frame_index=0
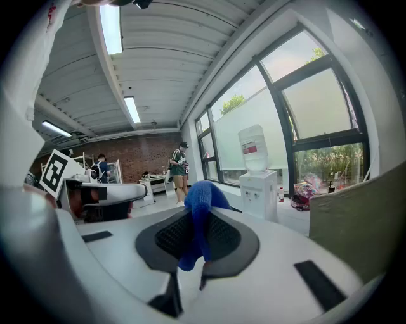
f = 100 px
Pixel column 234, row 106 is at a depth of 6 feet.
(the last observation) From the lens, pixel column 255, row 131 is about 3 feet away.
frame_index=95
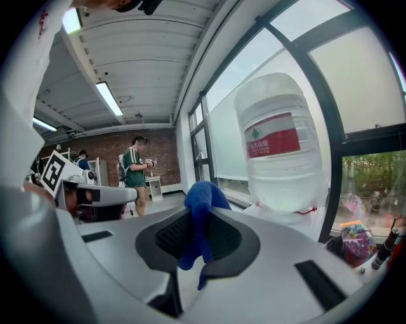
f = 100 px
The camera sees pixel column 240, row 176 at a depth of 4 feet.
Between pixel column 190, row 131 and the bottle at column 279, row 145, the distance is 9 feet.
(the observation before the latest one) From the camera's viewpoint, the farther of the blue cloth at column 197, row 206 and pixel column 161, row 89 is pixel column 161, row 89.
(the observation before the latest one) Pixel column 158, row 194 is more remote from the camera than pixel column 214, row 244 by 11 feet.
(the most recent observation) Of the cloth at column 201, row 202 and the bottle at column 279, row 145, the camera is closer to the cloth.
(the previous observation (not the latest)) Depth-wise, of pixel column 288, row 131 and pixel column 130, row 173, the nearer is pixel column 288, row 131.
